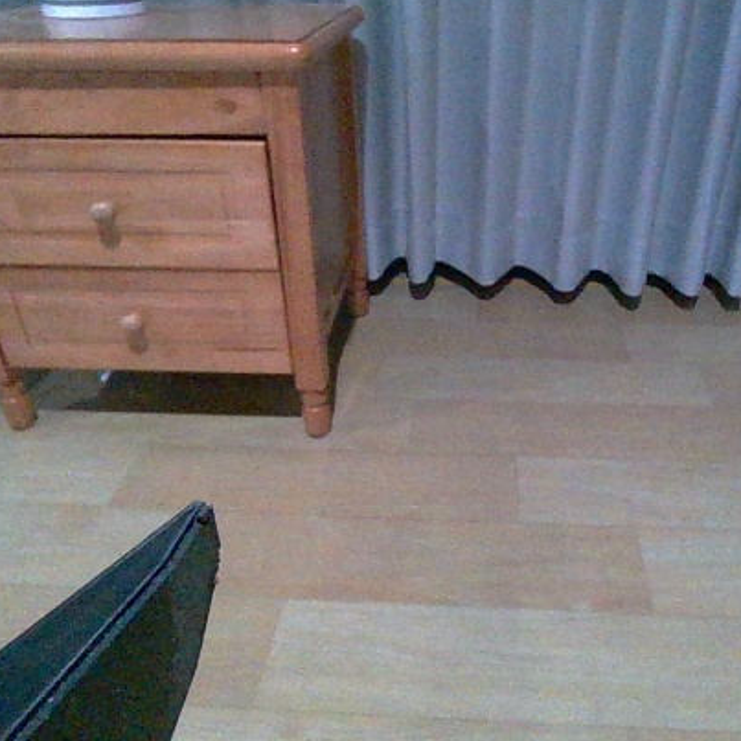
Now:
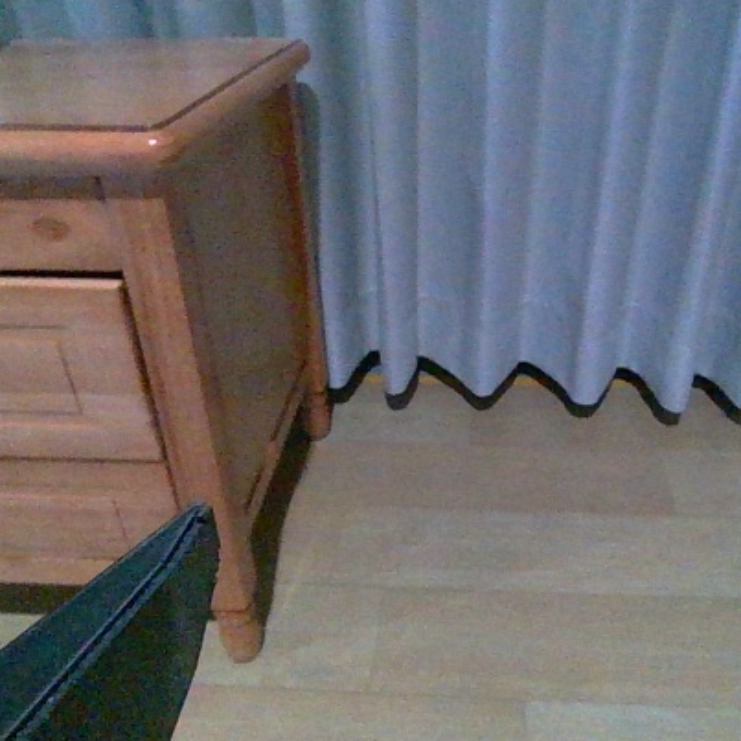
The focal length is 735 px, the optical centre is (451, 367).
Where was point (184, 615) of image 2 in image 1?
on the gripper
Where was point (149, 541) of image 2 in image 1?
on the gripper
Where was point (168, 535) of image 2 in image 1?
on the gripper
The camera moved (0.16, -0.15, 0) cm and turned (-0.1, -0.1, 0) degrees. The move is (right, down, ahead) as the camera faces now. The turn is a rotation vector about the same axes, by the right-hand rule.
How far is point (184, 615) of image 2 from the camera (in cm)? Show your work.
Same point in image 1: it moves with the camera, so can't triangulate
Depth by eye ≈ 9.0 cm
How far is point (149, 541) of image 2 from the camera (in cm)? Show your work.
Same point in image 1: it moves with the camera, so can't triangulate
Depth by eye ≈ 9.0 cm
